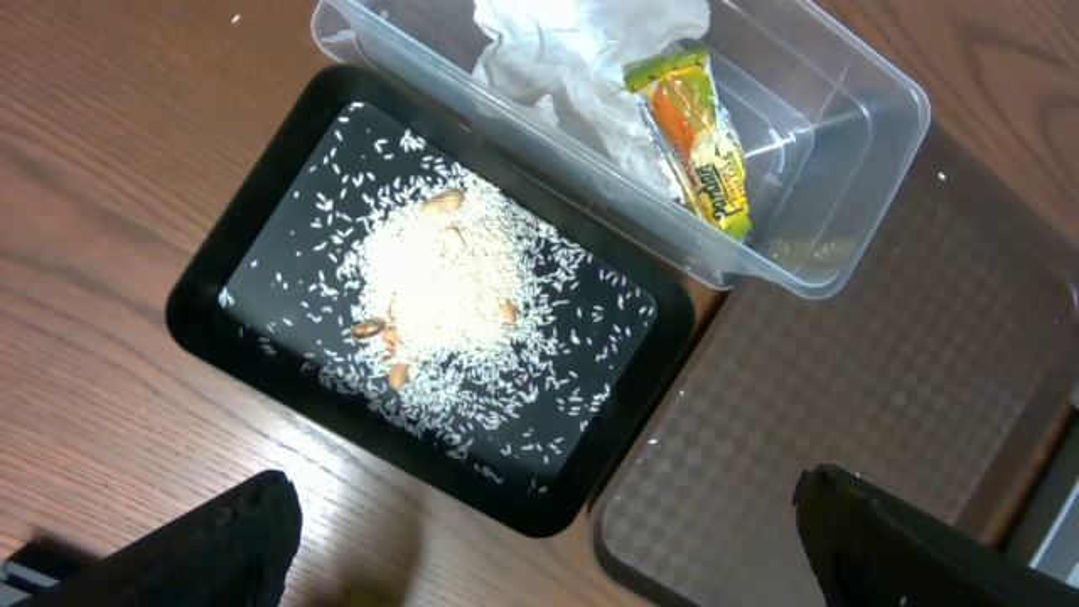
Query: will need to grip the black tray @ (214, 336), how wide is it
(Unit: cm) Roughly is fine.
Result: 21 cm
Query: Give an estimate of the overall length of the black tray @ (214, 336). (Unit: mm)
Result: 296 mm
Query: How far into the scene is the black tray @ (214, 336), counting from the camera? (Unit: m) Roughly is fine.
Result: 0.33 m
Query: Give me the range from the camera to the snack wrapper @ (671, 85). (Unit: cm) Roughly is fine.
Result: 33 cm
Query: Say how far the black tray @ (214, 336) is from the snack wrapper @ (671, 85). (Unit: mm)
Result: 316 mm
